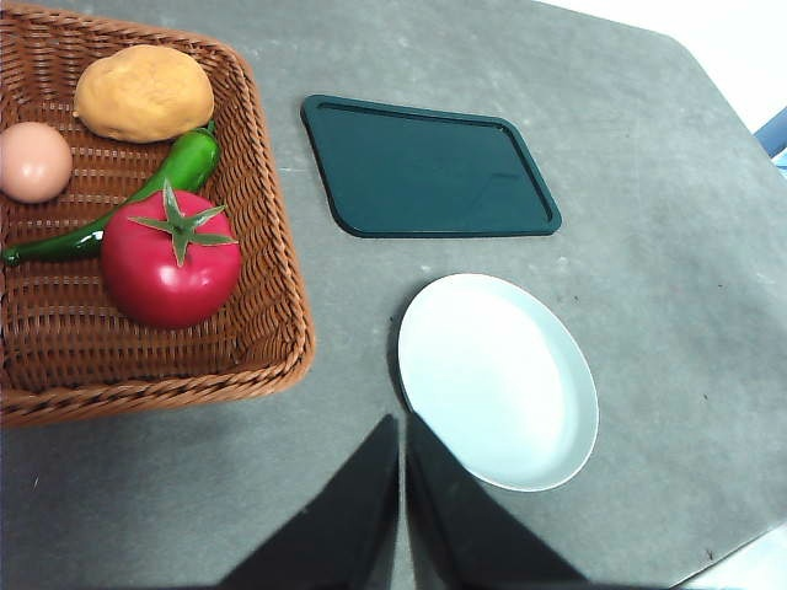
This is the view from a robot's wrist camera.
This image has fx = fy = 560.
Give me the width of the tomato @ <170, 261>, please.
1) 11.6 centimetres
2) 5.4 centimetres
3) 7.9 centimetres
3) 7.9 centimetres

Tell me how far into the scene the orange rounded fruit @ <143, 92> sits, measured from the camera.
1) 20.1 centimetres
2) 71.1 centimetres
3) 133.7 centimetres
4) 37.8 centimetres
4) 37.8 centimetres

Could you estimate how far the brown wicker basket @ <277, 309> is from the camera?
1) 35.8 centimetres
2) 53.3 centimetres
1) 35.8 centimetres

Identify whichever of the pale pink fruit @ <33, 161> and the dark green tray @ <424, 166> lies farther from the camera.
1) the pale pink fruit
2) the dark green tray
2) the dark green tray

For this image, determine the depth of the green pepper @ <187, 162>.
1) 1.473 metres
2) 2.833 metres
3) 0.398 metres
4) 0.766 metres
3) 0.398 metres

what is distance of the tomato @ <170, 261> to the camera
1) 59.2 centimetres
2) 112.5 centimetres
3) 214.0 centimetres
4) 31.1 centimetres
4) 31.1 centimetres

